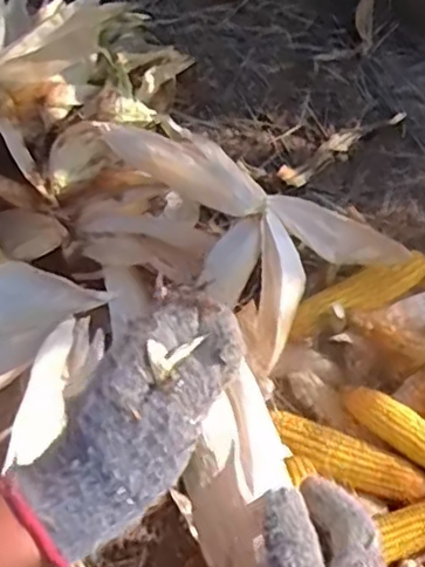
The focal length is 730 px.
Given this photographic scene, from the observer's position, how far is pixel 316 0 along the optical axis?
130.7cm

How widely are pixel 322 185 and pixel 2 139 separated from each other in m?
0.475

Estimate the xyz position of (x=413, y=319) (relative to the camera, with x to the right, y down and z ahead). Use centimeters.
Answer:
(25.7, 4.5, 92.0)

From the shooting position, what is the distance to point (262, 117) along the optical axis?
1163 mm

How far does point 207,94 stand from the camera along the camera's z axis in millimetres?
1187

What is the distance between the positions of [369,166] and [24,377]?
1.980 feet

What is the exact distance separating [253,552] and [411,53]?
3.390 ft

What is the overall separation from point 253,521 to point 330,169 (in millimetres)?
780

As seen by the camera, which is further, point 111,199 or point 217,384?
point 111,199

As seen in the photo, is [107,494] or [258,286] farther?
[258,286]

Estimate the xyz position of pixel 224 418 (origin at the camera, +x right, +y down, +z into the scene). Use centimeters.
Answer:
(0.7, 7.4, 41.5)

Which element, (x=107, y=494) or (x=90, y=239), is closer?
(x=107, y=494)

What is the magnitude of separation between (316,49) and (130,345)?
3.221 ft

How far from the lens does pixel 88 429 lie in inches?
14.96

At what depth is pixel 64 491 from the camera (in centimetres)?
37.9

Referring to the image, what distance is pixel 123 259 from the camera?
91.6 cm

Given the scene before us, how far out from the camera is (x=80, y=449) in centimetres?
37.7

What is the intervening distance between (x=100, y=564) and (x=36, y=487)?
0.478 m

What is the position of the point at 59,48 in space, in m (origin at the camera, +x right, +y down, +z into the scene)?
(-0.209, -0.321, 0.984)

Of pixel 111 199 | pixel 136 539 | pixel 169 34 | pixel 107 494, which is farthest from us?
pixel 169 34

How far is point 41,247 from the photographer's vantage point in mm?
932

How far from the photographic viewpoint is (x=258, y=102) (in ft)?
3.844

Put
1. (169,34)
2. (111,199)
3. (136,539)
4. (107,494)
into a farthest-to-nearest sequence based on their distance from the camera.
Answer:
(169,34) > (111,199) > (136,539) > (107,494)
